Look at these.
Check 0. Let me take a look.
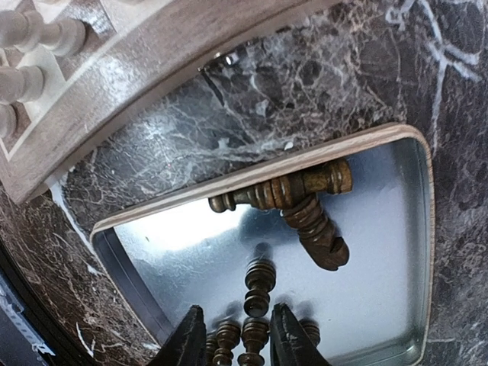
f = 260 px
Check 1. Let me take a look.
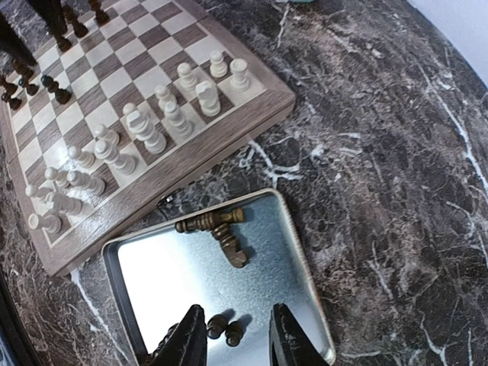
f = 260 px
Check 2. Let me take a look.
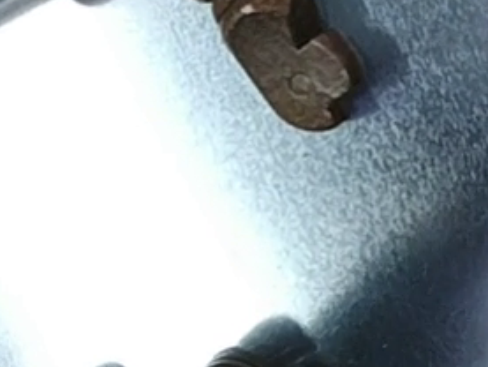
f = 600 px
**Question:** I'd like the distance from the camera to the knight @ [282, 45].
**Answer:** About 0.092 meters.

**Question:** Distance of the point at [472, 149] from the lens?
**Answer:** About 0.101 meters.

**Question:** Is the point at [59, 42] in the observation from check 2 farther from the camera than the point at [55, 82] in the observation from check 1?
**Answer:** No.

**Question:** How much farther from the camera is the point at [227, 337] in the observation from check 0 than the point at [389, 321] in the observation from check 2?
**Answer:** 0.028 meters.

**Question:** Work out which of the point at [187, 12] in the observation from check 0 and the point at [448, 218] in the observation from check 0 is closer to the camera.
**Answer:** The point at [187, 12] in the observation from check 0.

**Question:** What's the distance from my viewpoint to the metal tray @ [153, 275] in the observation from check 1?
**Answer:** About 0.214 meters.

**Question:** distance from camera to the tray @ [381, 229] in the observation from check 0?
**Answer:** About 0.111 meters.

